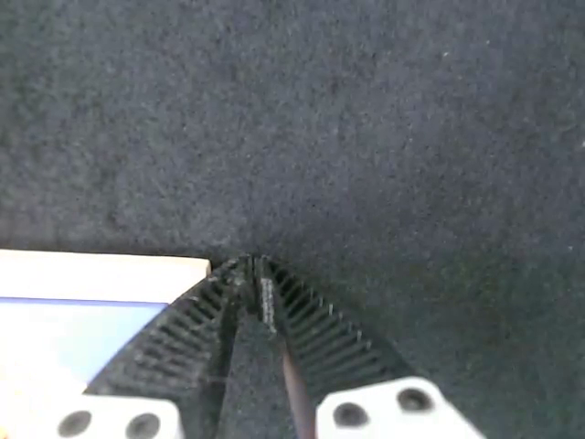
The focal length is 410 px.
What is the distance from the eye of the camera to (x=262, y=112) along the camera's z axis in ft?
0.373

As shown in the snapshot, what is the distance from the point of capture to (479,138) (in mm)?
118

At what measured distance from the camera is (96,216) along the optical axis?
0.117 meters

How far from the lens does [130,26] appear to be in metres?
0.108

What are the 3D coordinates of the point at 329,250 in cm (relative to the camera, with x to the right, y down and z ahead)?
(1.2, 1.1, 12.2)

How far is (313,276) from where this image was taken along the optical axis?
124 millimetres

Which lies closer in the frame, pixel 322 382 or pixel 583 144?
pixel 322 382

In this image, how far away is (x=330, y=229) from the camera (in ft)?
0.396

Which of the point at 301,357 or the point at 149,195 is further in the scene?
the point at 149,195

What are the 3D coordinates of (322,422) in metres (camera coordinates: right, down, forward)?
(0.006, 0.037, 0.074)

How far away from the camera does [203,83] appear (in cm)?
11.1

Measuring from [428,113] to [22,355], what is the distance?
13.5 centimetres

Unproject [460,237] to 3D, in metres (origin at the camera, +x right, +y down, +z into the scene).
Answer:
(0.051, 0.007, 0.123)

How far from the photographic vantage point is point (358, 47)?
11.2cm

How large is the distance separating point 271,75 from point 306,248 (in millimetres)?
49

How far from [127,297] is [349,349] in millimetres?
65

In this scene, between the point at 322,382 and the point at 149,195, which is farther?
the point at 149,195

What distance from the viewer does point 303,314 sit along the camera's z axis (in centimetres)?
10.4

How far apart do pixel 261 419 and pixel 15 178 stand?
0.333 ft

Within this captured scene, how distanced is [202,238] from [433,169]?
0.069 m
